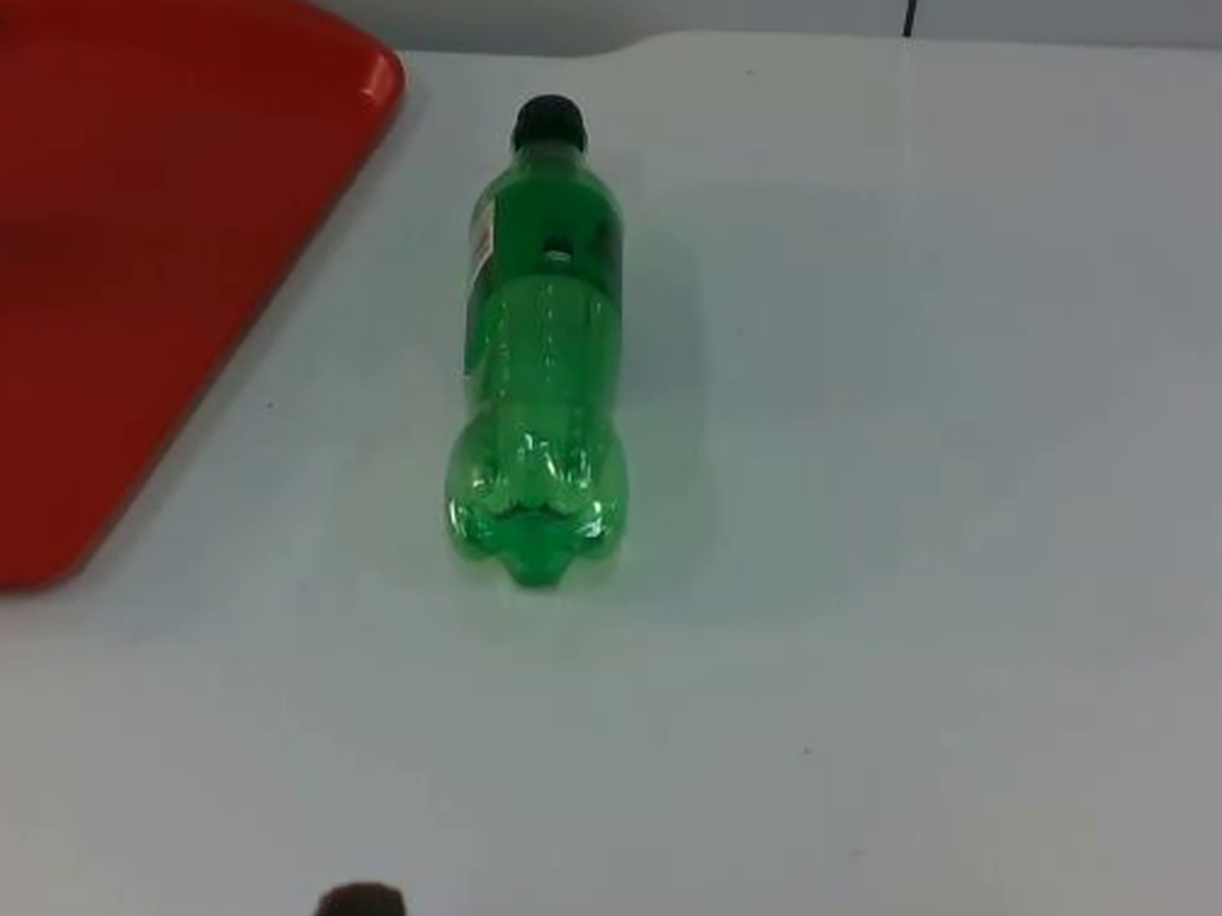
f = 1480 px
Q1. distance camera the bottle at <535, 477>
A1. The depth is 47.5 cm.

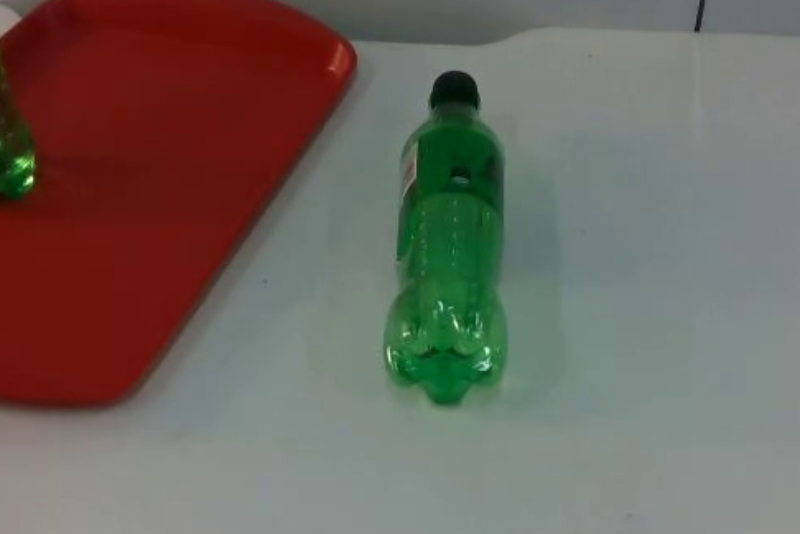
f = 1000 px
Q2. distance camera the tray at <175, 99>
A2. The depth is 68.9 cm.

